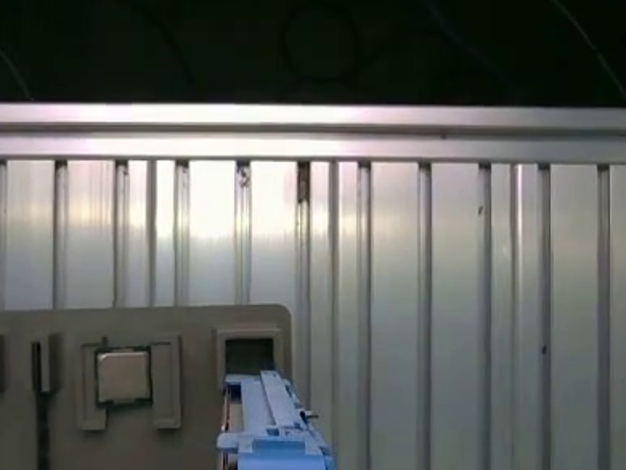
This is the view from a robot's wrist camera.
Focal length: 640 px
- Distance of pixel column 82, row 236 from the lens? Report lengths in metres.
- 0.404 m.
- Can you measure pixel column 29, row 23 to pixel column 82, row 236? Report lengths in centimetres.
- 100.9 cm.
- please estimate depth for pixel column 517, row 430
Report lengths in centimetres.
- 43.2 cm.
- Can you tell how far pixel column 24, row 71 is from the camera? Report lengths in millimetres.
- 1215 mm.
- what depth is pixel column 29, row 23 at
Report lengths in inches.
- 48.2 in.
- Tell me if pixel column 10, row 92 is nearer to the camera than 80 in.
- Yes.
